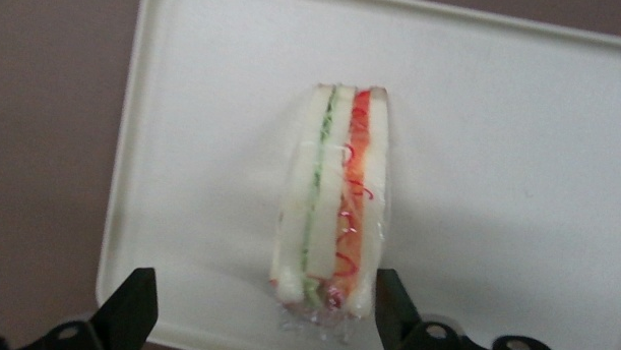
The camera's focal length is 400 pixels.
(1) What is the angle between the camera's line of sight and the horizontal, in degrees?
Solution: 82
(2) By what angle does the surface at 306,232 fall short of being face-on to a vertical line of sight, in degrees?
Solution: 25
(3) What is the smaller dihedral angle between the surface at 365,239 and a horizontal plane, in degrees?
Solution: 37
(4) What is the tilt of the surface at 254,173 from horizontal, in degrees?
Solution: 0
